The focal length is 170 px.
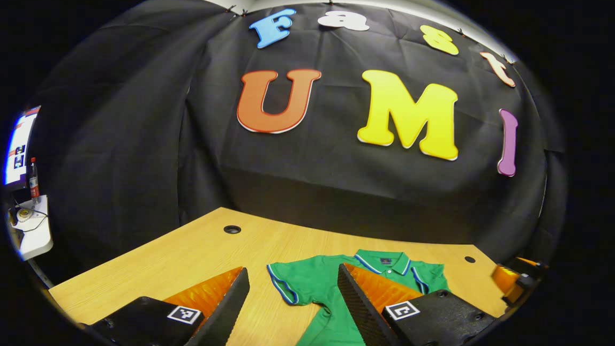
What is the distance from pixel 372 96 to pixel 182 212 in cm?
92.9

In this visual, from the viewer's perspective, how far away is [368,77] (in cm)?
43.3

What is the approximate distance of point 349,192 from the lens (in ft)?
1.663

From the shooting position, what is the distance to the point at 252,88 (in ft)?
1.666

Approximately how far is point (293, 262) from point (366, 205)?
30.4cm

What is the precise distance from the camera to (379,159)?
47.0cm

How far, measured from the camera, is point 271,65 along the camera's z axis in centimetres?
48.8

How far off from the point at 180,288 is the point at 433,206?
0.706 metres

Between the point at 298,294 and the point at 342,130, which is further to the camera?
the point at 342,130

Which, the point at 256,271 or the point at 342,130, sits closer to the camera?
the point at 256,271

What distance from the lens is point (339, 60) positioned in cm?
44.6

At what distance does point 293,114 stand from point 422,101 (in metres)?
0.422

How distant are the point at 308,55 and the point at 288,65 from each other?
0.274 feet

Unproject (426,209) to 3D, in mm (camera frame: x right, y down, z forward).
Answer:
(405, 133, 468)

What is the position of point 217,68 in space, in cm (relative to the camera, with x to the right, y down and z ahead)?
(-33.6, -46.4, 48.1)

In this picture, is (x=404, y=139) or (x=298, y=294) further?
(x=404, y=139)

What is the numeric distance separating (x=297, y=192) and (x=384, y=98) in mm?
430

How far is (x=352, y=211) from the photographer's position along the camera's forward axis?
51.7 cm

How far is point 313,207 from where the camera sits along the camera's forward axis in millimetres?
535

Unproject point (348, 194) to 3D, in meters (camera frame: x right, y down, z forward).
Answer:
(0.125, 0.072, 0.509)

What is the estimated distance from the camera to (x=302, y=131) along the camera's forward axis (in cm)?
50.1
